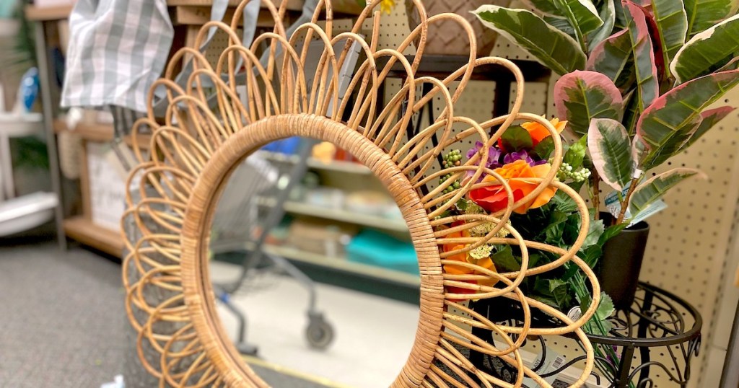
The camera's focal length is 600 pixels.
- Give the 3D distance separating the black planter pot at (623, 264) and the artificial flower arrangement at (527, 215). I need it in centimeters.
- Approximately 18.4cm.
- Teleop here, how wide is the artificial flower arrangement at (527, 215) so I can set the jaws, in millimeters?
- Approximately 226mm.
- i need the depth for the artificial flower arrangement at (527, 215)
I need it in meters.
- Approximately 0.897m.
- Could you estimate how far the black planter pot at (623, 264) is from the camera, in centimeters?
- Approximately 94.2cm.
